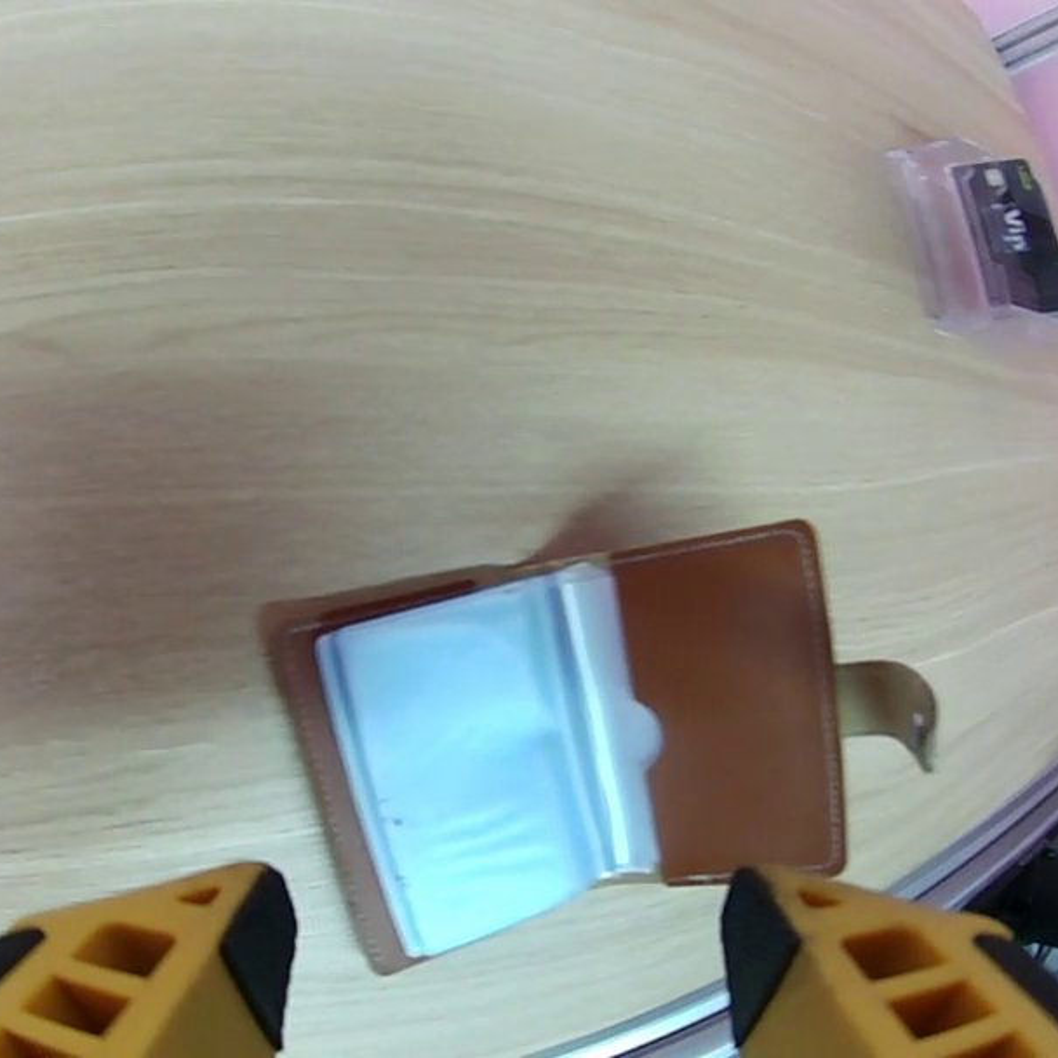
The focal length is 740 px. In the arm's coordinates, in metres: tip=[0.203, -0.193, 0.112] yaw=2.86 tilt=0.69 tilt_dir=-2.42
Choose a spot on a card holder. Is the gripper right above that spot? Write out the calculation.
Card holder: at (524, 736)
Spot straight below the gripper: (349, 763)
Error right in the picture ≈ 0.049 m
Error up in the picture ≈ 0.005 m
Picture right, in the arm's axes = (cos(yaw), sin(yaw)) = (cos(2.86), sin(2.86)) = (-0.961, 0.278)
Picture up, in the arm's axes = (-sin(yaw), cos(yaw)) = (-0.278, -0.961)
Move = error right × picture right + error up × picture up = 0.049 × (-0.961, 0.278) + 0.005 × (-0.278, -0.961) = (-0.048, 0.009) m
Target = tip + move = (0.203, -0.193) + (-0.048, 0.009) = (0.155, -0.184) m
Length of the move = √((-0.048)² + 0.009²) = 0.049 m
Lined up (within 0.02 m)? 0.049 ≥ 0.02, so no
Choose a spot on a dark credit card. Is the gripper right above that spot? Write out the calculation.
Dark credit card: at (1003, 200)
Spot straight below the gripper: (349, 763)
Error right in the picture ≈ 0.330 m
Error up in the picture ≈ 0.257 m
Picture right, in the arm's axes = (cos(yaw), sin(yaw)) = (cos(2.86), sin(2.86)) = (-0.961, 0.278)
Picture up, in the arm's axes = (-sin(yaw), cos(yaw)) = (-0.278, -0.961)
Move = error right × picture right + error up × picture up = 0.330 × (-0.961, 0.278) + 0.257 × (-0.278, -0.961) = (-0.389, -0.155) m
Target = tip + move = (0.203, -0.193) + (-0.389, -0.155) = (-0.186, -0.348) m
Length of the move = √((-0.389)² + (-0.155)²) = 0.419 m
Lined up (within 0.02 m)? 0.419 ≥ 0.02, so no
